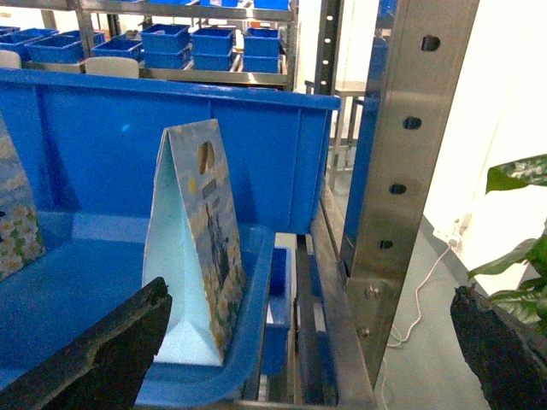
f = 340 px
Checking point (482, 360) against point (393, 67), the farther from the camera turns out to be point (393, 67).
Between point (79, 189) and point (406, 74), the nearer to the camera turns out to be point (406, 74).
Looking through the camera, point (114, 335) is about 7 cm away.
Point (489, 365) lies at roughly 8 cm from the camera.
Looking through the camera, point (232, 257) is about 31 cm away.
